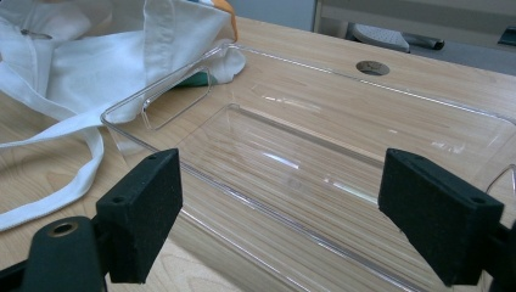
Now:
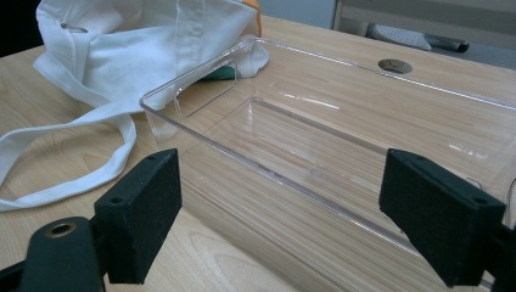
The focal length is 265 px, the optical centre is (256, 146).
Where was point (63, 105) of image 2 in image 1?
[26, 118]
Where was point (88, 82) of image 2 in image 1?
[51, 93]
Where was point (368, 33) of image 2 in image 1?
[348, 32]
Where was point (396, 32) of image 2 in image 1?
[375, 31]
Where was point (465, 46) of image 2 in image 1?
[441, 44]
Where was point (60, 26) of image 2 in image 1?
[20, 32]
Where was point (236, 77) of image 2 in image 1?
[210, 84]
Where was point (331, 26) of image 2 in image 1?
[312, 25]
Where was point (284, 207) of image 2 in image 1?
[261, 222]
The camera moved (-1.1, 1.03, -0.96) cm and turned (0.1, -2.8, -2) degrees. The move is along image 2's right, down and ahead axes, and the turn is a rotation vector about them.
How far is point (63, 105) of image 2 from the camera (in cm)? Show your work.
Match in image 1: (26, 118)
Lens distortion: small
With the camera's turn undone = (26, 118) rotated by (-0.1, 2.8, 2) degrees = (49, 112)
Disparity in x = 49 - 63 = -14 px
Pixels from centre = 49 - 256 = -207 px
Depth = (focal length * move right - pixels from centre * move ahead) / disparity = (265 * (-1.1) - (-207) * (-0.96)) / (-14) = (-291.5 - 198.72) / (-14) = -490.22 / (-14) = 35.0 cm
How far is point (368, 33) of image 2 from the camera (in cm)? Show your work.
Match in image 1: (348, 32)
Lens distortion: small
With the camera's turn undone = (348, 32) rotated by (-0.1, 2.8, 2) degrees = (367, 34)
Disparity in x = 367 - 368 = -1 px, too small to triangulate
Depth ~ 183.7 cm
